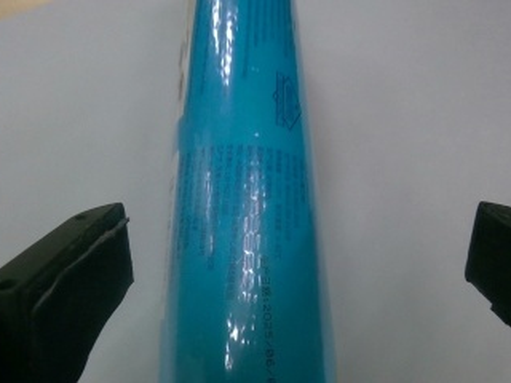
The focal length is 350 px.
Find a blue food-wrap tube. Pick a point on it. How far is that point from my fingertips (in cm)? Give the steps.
Where the fingertips would meet: at (293, 214), depth ~ 11.4 cm
Blue food-wrap tube: at (248, 335), depth ~ 9.3 cm
Ahead = object depth - fingertip depth = 9.3 - 11.4 = -2.1 cm
Right of the fingertips ~ -1.4 cm
Down from the fingertips ~ 3.1 cm
Straight-line distance = sqrt(ahead**2 + right**2 + down**2) = sqrt((-2.1)**2 + (-1.4)**2 + 3.1**2) = 4.0 cm
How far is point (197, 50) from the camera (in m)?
0.14
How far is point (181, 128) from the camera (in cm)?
12.7
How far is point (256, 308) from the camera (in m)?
0.10
